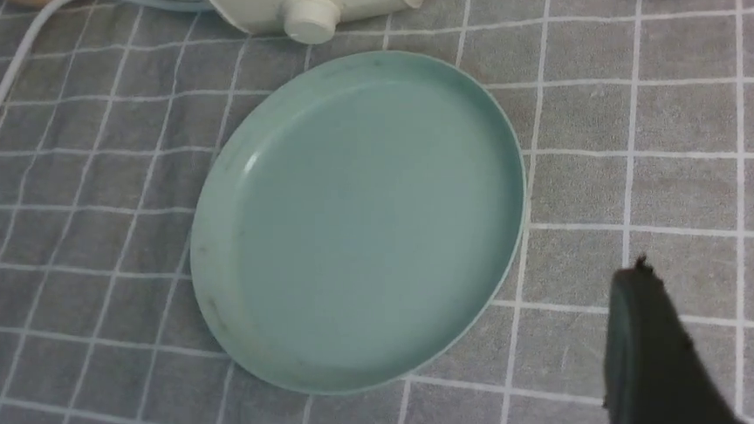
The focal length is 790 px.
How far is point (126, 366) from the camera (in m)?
0.43
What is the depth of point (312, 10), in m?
0.42
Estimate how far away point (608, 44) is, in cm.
41.2
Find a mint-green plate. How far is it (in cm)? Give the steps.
Position in the image: (358, 219)
Edge pixels: (243, 367), (471, 79)
Size in the image = sqrt((471 - 243)^2 + (367 - 79)^2) = 367 px
True size: about 18.8 cm
Distance from the camera = focal length * true size / size in the image = 790 * 18.8 / 367 = 40.5 cm
